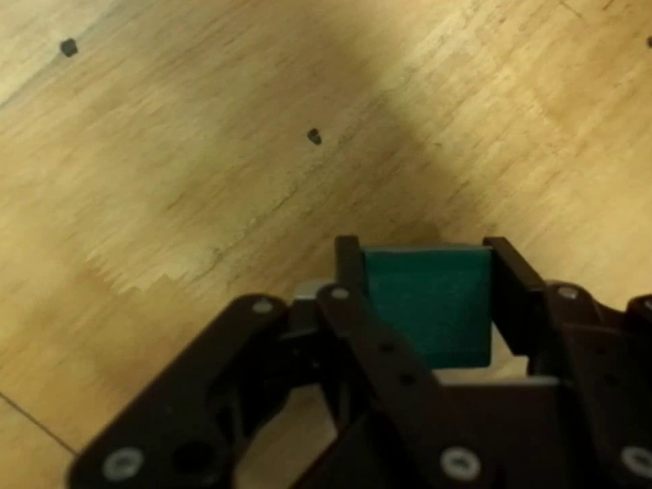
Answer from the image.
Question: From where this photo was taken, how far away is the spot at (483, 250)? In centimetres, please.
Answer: 15.6cm

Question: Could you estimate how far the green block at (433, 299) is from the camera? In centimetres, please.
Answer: 15.5cm

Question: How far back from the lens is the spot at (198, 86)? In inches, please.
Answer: 7.6in

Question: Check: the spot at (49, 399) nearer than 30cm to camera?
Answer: yes

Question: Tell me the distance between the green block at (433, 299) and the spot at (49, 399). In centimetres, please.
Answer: 14.8cm

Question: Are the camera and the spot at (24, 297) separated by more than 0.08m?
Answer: yes

